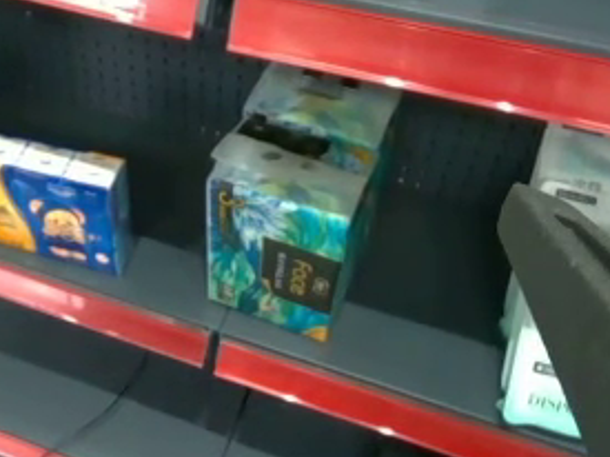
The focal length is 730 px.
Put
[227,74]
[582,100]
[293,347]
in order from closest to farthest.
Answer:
[582,100] < [293,347] < [227,74]

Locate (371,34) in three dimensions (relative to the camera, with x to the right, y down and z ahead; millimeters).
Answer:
(39, -115, 449)

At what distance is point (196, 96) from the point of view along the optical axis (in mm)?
883

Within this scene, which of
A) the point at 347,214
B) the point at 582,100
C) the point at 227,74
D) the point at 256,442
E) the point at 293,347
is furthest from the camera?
the point at 256,442

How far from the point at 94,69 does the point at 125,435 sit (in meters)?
0.50

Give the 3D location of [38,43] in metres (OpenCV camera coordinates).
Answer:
(-0.333, -0.234, 0.880)

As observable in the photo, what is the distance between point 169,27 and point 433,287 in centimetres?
45.2

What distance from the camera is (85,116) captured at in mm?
911

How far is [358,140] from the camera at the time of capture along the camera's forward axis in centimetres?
67.1

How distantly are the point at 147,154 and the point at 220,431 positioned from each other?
0.41 meters

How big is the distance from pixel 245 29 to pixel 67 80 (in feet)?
1.74

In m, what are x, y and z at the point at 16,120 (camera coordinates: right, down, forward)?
(-0.368, -0.139, 0.893)

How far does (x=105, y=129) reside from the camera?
0.90 metres

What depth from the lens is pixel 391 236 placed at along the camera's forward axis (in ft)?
2.78

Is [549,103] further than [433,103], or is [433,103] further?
[433,103]

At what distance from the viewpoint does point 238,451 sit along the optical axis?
999 mm

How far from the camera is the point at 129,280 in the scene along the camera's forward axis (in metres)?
0.76

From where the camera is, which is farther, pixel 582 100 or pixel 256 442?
pixel 256 442

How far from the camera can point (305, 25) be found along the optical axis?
45.4cm

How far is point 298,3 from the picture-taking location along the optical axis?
0.45m

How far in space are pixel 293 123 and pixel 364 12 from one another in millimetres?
232

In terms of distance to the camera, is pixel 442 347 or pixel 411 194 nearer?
pixel 442 347

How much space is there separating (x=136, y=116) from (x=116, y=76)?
2.35 inches
